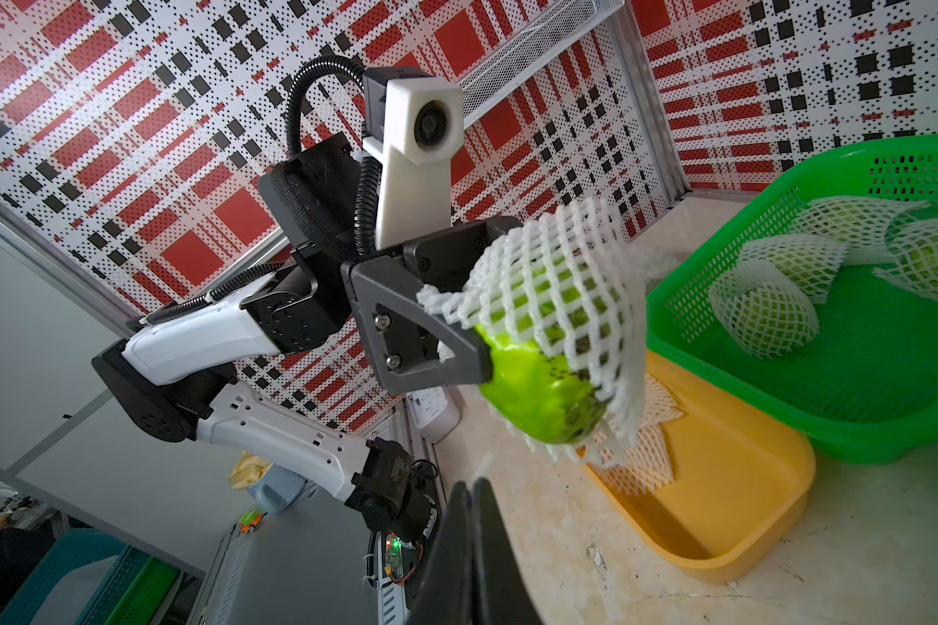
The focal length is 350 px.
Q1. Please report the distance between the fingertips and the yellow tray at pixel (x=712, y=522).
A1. ~37.1cm

